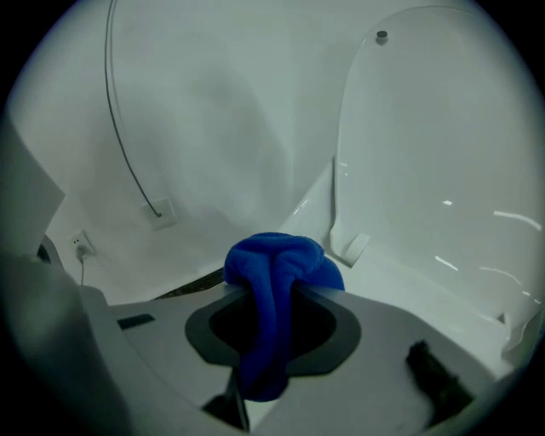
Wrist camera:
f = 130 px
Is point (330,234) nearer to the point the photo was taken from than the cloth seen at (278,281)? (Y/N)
N

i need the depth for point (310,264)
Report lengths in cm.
9.6 centimetres

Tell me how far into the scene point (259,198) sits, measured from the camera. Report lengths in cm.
57.4 centimetres

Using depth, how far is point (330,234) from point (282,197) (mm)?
516 millimetres

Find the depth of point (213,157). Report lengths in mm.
396 millimetres

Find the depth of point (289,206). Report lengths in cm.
70.6 centimetres

